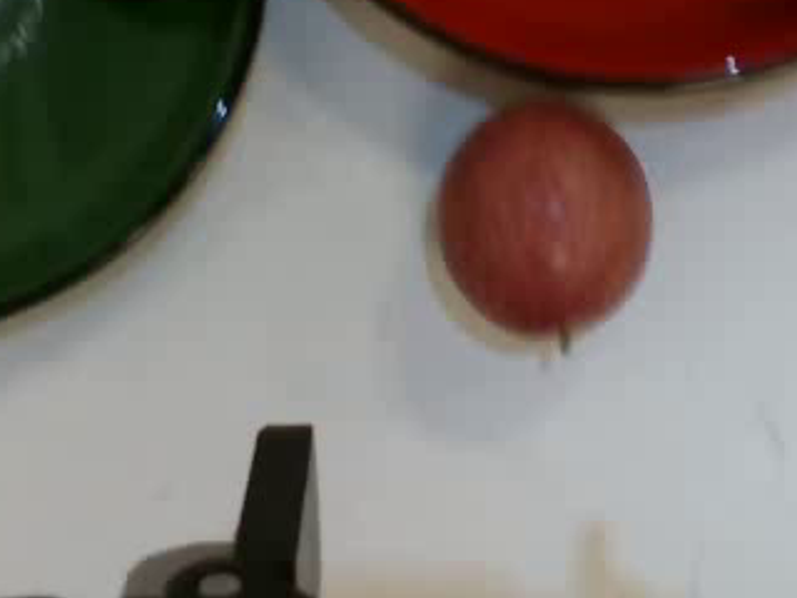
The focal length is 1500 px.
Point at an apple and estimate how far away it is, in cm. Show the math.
Location: (544, 213)
Endpoints: (465, 140), (624, 299)
Span in pixels = sqrt((624 - 465)^2 + (299 - 140)^2) = 225 px
Physical span ≈ 6.2 cm
Depth = focal length * physical span / span in pixels = 1500 * 6.2 / 225 = 41.3 cm
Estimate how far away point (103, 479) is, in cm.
45.9
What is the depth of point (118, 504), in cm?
45.7
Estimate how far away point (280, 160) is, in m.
0.472
